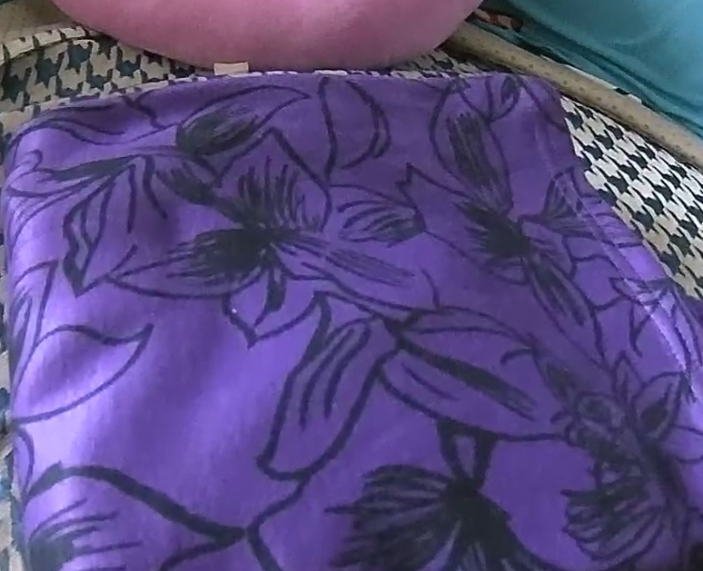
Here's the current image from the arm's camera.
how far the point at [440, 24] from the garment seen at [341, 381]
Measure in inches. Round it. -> 12in
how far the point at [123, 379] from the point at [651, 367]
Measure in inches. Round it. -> 7in
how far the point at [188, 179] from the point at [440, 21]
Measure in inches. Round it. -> 10in
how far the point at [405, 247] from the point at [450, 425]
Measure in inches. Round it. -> 3in
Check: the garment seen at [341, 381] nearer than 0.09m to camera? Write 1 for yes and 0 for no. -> 0
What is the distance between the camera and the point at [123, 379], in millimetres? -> 166mm
